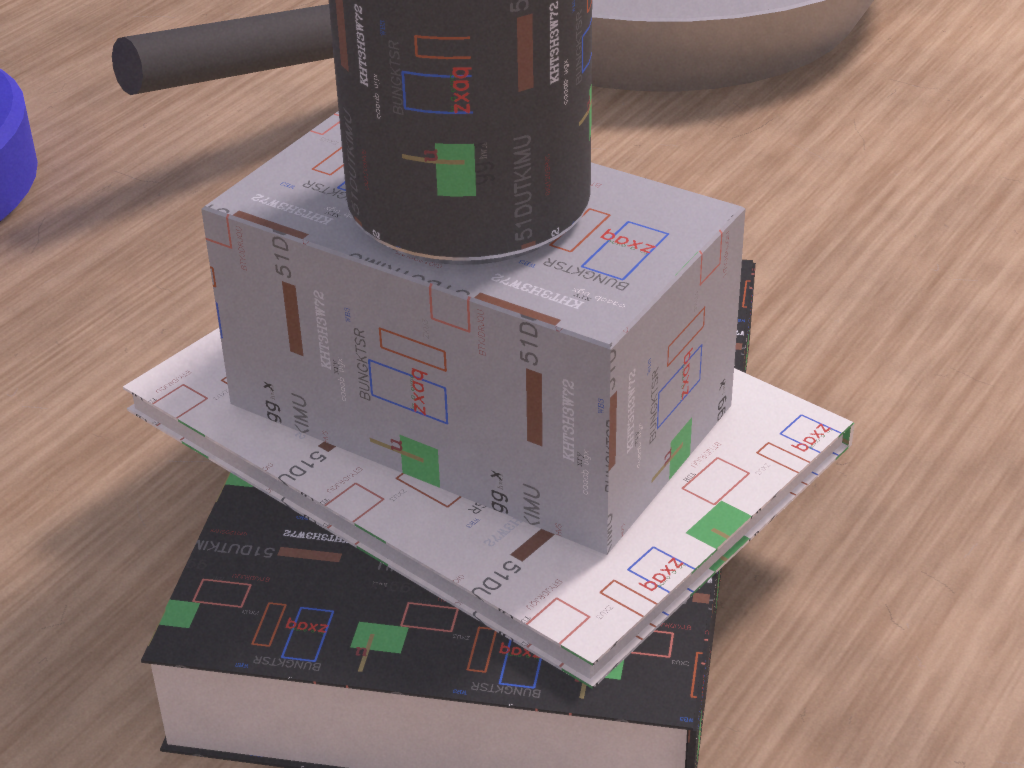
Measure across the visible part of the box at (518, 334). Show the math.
Physical size ≈ 15.6 cm
Opposite edges: (206, 243), (731, 397)
Apparent size = sqrt((731 - 206)^2 + (397 - 243)^2) = 547 px
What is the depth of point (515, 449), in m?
0.47
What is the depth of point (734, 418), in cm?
51.4
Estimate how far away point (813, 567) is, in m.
0.53
